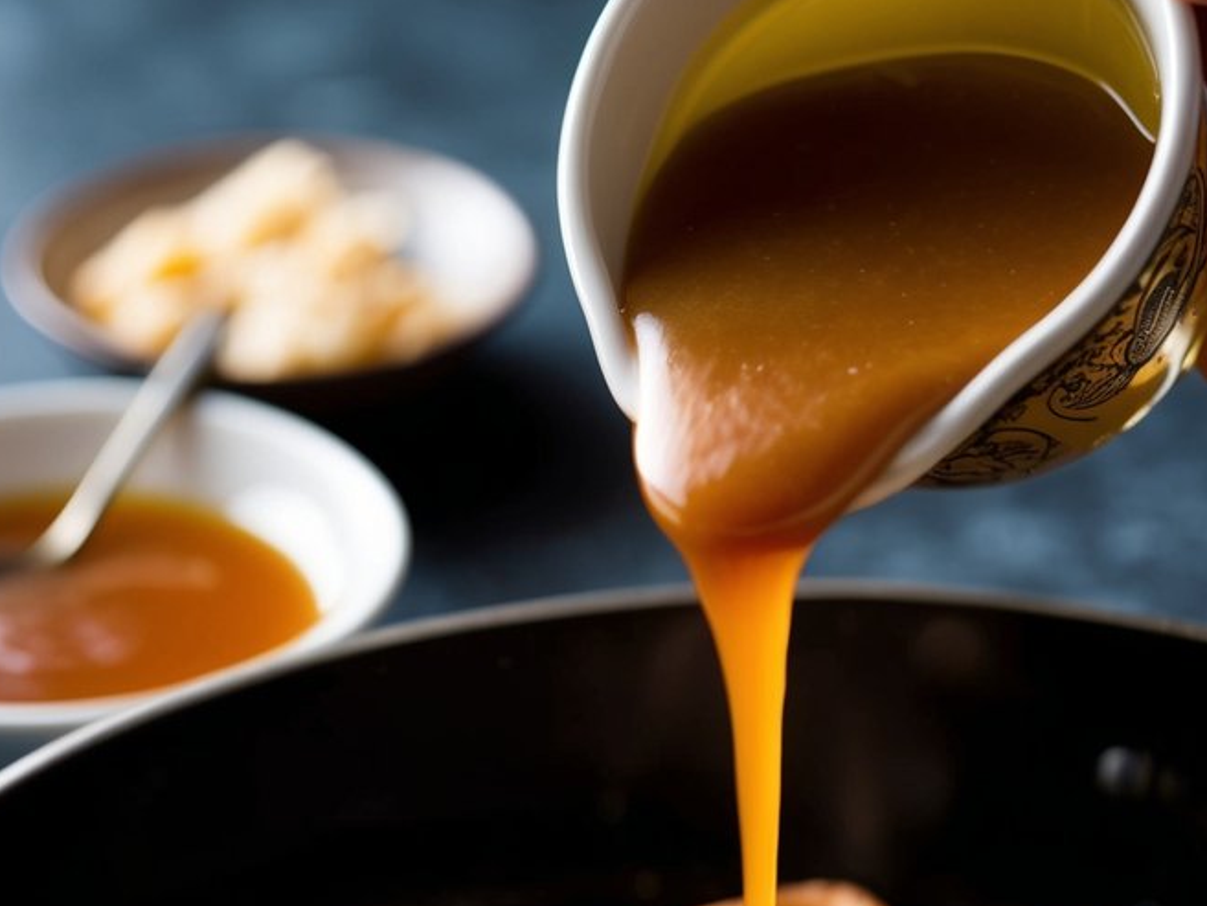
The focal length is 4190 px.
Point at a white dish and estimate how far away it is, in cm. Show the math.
Position in the image: (412, 179)
Opposite edges: (6, 249), (537, 249)
Apparent size = 537 - 6 = 531 px
Physical size ≈ 11.5 cm
Distance from the camera = focal length × physical size / apparent size = 4190 × 11.5 / 531 = 90.7 cm
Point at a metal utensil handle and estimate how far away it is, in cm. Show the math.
Position in the image: (133, 434)
Opposite edges: (48, 557), (217, 311)
Apparent size = √((217 - 48)² + (557 - 311)²) = 298 px
Physical size ≈ 5.7 cm
Distance from the camera = focal length × physical size / apparent size = 4190 × 5.7 / 298 = 80.1 cm
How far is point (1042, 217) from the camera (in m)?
0.55
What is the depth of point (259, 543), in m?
0.80
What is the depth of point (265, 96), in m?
1.02
